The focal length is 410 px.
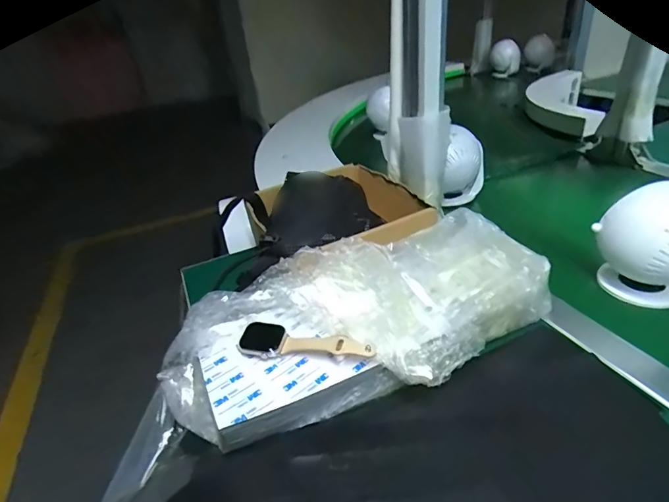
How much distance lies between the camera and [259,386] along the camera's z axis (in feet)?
1.175

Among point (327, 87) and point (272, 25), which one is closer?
point (272, 25)

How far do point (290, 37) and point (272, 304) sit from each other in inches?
32.57

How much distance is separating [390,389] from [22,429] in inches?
62.46

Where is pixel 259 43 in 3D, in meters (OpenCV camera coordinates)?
(-0.168, -0.463, 0.913)

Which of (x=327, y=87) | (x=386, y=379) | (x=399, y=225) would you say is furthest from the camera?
(x=327, y=87)

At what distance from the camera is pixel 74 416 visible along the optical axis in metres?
1.396

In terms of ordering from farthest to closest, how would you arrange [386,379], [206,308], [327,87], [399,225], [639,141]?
[327,87], [639,141], [399,225], [206,308], [386,379]

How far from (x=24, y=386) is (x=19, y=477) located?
300 mm

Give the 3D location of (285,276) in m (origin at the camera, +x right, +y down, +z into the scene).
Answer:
(-0.051, 0.027, 0.429)

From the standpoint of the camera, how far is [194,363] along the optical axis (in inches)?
15.18

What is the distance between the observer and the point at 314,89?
135.4cm

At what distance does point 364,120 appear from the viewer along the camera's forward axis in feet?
4.560

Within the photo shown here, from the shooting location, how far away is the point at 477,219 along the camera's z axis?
474 mm

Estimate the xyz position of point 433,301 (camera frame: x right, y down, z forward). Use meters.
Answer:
(0.101, 0.052, 0.419)

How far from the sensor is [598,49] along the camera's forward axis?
4.490 ft

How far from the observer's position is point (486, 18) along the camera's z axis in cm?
172.7

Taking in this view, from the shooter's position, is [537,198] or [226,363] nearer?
[226,363]

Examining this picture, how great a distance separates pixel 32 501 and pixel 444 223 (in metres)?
1.716

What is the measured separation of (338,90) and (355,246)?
3.613 feet

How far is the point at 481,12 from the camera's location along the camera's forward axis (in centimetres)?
170.1

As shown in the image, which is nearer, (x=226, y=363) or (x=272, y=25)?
(x=226, y=363)

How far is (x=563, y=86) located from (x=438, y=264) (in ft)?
3.732
